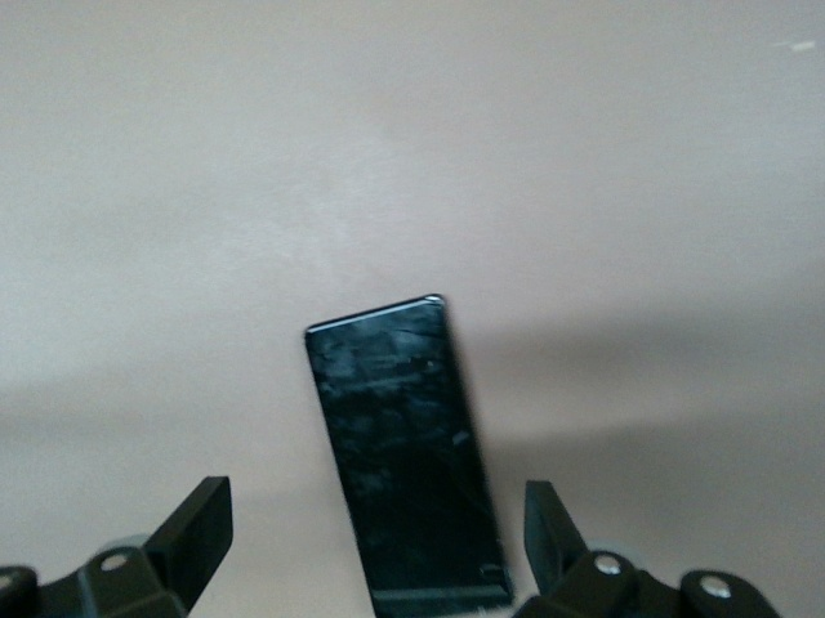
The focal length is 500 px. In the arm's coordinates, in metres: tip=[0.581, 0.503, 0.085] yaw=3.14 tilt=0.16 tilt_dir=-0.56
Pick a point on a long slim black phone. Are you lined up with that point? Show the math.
Long slim black phone: pixel (406, 452)
Spot straight below the gripper: (416, 424)
Gap right in the image ≈ -0.005 m
Gap up in the image ≈ -0.015 m
Image right, in the arm's axes = (cos(yaw), sin(yaw)) = (cos(3.14), sin(3.14)) = (-1.000, 0.002)
Image up, in the arm's axes = (-sin(yaw), cos(yaw)) = (-0.002, -1.000)
Move = gap right * image right + gap up * image up = -0.005 * (-1.000, 0.002) + (-0.015) * (-0.002, -1.000) = (0.005, 0.015) m
New position = tip + move = (0.581, 0.503) + (0.005, 0.015) = (0.586, 0.518) m
Distance to move = sqrt(0.005^2 + 0.015^2) = 0.016 m
Lined up (within 0.02 m)? 0.016 < 0.02, so yes
